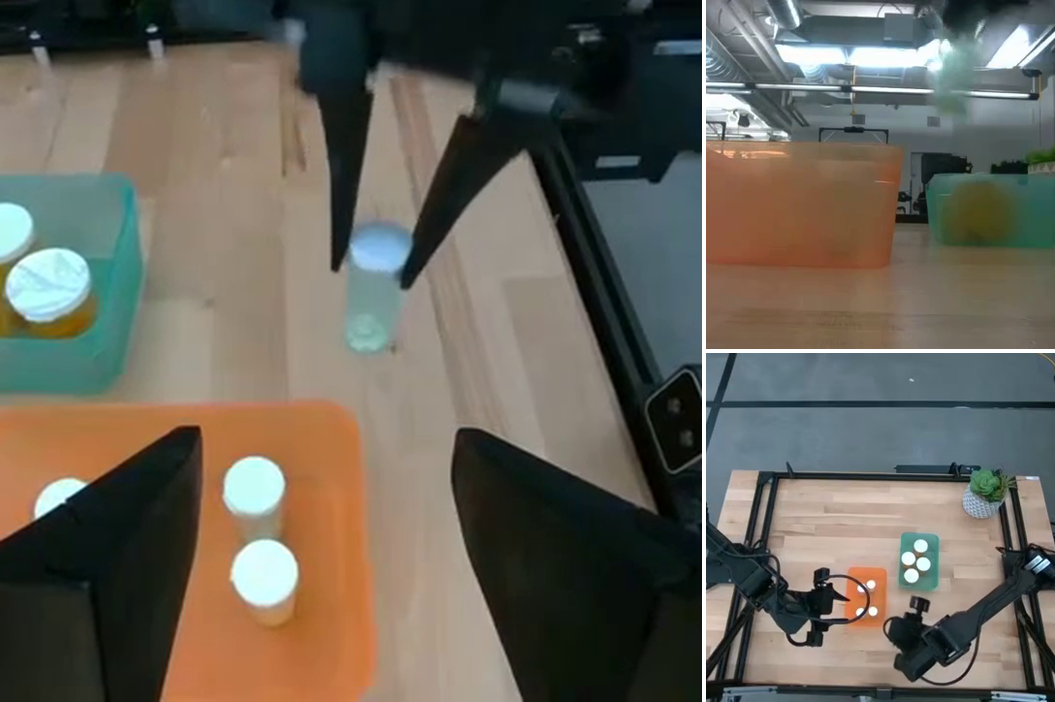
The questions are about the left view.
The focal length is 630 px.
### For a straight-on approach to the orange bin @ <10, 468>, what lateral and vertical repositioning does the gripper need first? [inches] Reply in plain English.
Roughly 5.7 in left and 4.4 in down.

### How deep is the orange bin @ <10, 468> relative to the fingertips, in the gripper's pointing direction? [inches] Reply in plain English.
7.6 in forward.

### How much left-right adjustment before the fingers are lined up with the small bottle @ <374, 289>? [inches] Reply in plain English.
1.5 in right.

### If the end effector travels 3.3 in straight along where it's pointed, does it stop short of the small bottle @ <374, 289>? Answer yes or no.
Yes.

